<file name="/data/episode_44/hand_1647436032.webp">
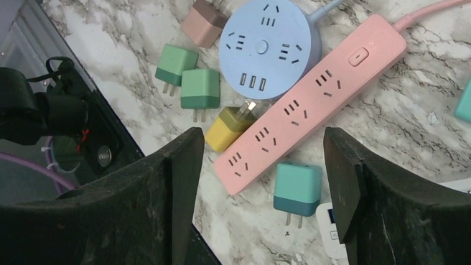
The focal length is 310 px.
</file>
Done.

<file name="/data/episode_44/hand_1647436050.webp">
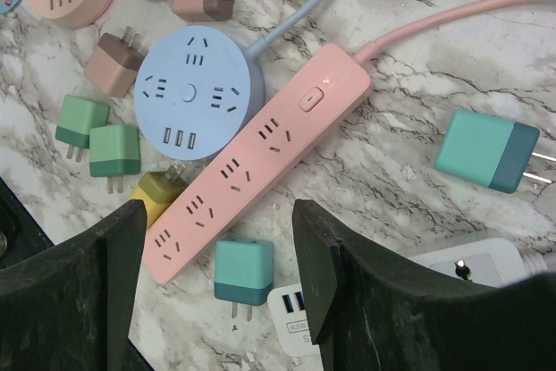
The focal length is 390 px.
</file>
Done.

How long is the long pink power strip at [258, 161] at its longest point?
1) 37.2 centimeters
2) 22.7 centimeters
2
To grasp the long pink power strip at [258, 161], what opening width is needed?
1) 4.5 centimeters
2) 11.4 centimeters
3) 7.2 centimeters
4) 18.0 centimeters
1
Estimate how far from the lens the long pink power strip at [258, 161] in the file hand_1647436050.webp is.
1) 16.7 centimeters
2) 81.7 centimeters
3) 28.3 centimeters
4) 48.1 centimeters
3
